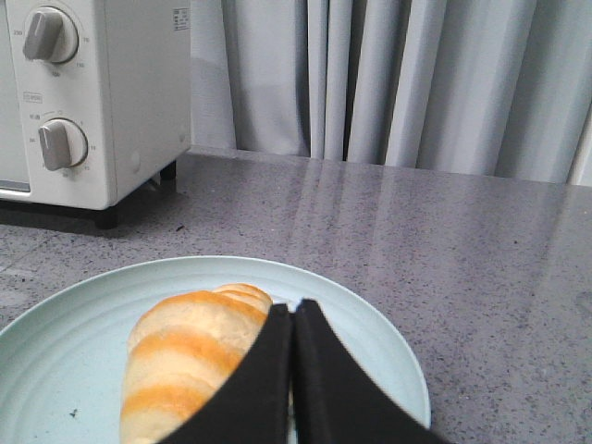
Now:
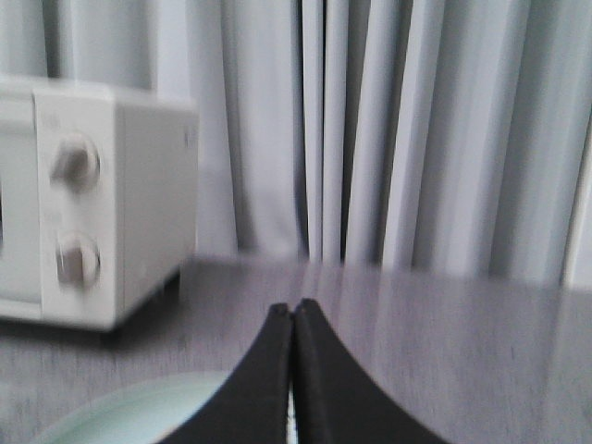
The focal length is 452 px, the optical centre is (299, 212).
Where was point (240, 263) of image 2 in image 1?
[239, 157]
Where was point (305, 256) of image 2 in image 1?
[307, 155]
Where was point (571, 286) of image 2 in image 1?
[578, 181]
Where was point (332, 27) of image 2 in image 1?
out of view
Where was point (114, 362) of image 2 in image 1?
[110, 244]
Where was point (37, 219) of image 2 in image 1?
[17, 99]
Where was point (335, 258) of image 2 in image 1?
[337, 157]
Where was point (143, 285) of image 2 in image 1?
[137, 173]
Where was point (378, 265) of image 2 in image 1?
[382, 163]
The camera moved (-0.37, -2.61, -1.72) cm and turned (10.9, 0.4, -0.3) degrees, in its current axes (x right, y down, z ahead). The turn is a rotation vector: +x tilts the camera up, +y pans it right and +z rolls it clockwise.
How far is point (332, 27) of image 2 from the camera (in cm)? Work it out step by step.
Same point in image 1: out of view, so can't triangulate
Depth by eye ≈ 67.5 cm
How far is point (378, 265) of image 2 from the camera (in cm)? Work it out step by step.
Same point in image 1: (382, 163)
Lens distortion: small
Without the rotation = (382, 163) rotated by (-10.9, -0.4, 0.3) degrees = (379, 250)
Disparity in y = 250 − 265 = -15 px
Pixels from centre = 250 − 212 = 38 px
Depth = (focal length × move down − pixels from centre × move ahead) ÷ disparity = (452 × (-2.61) − 38 × (-1.72)) ÷ (-15) = (-1179.72 − (-65.36)) ÷ (-15) = -1114.36 ÷ (-15) = 74.3 cm
